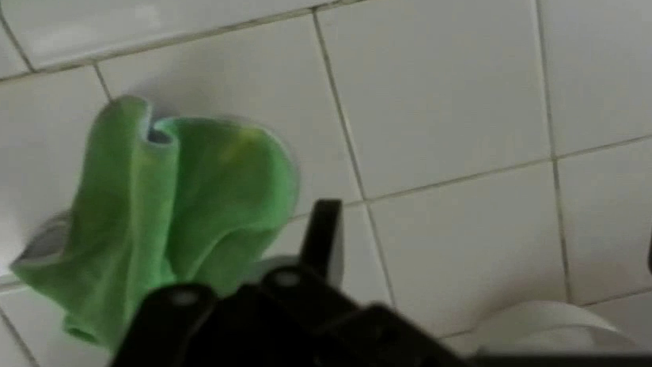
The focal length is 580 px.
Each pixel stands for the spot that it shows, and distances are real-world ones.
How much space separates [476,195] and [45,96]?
0.764 ft

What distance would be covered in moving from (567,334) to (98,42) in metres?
0.299

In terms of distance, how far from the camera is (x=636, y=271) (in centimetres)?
35.6

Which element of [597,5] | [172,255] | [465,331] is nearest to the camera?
[597,5]

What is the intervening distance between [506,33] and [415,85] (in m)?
0.053

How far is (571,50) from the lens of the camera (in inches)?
11.35

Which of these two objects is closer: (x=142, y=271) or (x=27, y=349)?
(x=142, y=271)

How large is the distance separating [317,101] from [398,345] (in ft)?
0.740

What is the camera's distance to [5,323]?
0.371m

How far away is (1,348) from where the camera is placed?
14.92 inches

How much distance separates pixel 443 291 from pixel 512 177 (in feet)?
0.284

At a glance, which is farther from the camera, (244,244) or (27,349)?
(27,349)

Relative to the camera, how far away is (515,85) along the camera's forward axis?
0.978 feet

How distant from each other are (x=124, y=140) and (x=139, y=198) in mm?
38

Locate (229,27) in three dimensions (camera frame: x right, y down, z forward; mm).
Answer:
(-47, -77, 287)

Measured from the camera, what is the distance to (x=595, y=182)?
0.325 m

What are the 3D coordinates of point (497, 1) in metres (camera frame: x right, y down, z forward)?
(0.085, -0.091, 0.278)

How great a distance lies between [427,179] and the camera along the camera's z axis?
325 mm

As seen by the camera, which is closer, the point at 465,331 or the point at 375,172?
the point at 375,172

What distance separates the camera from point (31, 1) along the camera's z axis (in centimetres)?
28.3

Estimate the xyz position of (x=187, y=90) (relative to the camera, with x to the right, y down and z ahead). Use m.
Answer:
(-0.070, -0.048, 0.303)

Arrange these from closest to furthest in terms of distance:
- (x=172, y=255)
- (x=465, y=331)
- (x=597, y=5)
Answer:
1. (x=597, y=5)
2. (x=172, y=255)
3. (x=465, y=331)

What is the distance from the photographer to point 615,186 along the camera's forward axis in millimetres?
327
